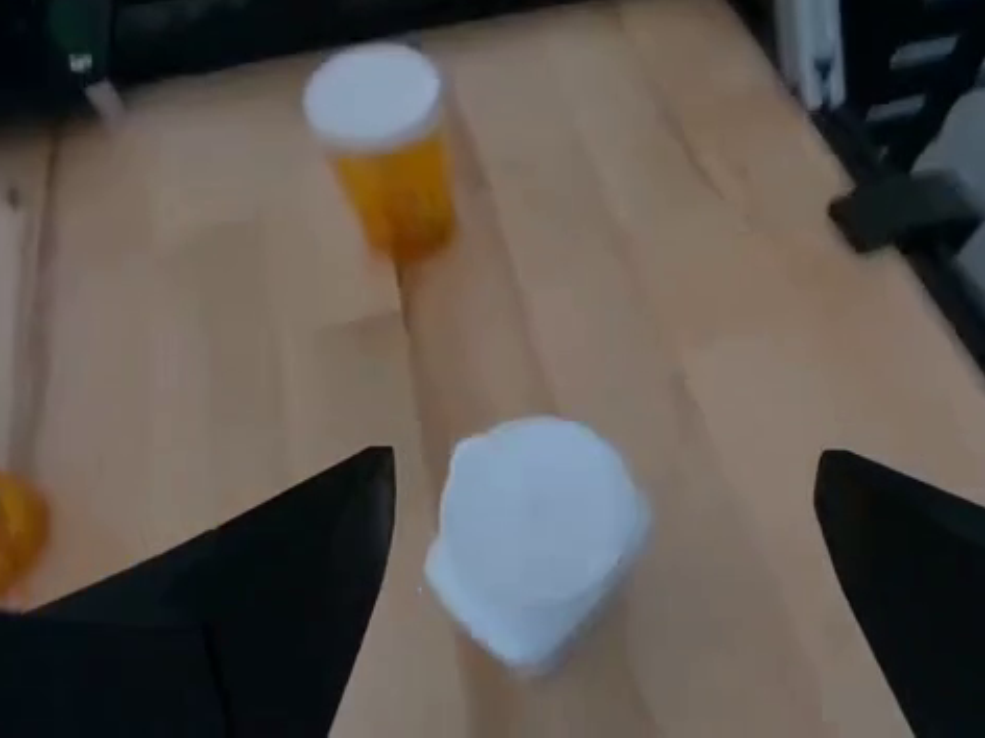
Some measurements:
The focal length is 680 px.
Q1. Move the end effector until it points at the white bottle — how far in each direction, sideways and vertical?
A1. Left 13 mm, down 15 mm.

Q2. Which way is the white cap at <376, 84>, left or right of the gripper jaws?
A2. Left.

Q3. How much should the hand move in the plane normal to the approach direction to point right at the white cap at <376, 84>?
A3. Left 71 mm, up 68 mm.

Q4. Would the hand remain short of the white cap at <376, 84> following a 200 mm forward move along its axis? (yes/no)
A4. No.

